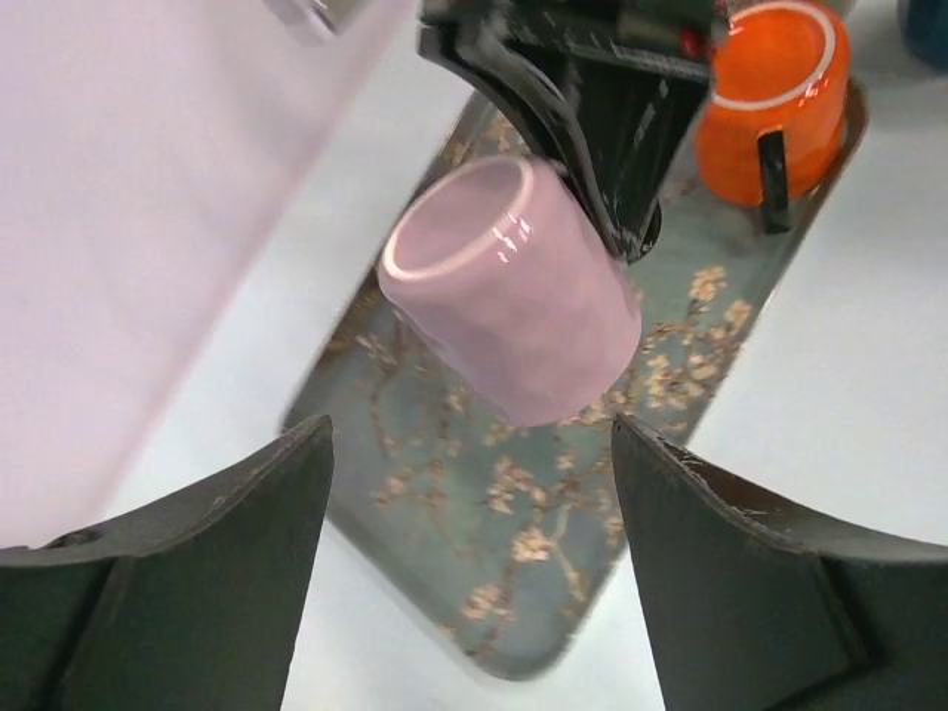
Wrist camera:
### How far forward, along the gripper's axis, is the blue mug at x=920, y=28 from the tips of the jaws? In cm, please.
Measured along the approach axis, the fingertips are short of the blue mug at x=920, y=28 by 28.0cm.

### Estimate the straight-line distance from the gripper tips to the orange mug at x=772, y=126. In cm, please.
The orange mug at x=772, y=126 sits 26.8cm from the gripper's fingertips.

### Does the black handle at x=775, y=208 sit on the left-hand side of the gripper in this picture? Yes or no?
No

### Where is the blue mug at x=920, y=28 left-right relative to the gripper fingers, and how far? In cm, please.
Relative to the jaws, the side-to-side position of the blue mug at x=920, y=28 is 26.1cm right.

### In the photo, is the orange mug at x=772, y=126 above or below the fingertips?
In the photo, the orange mug at x=772, y=126 is above the fingertips.

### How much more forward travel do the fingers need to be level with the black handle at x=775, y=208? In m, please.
The black handle at x=775, y=208 lies ahead of the gripper tips, along the gripper axis, by 0.196m.

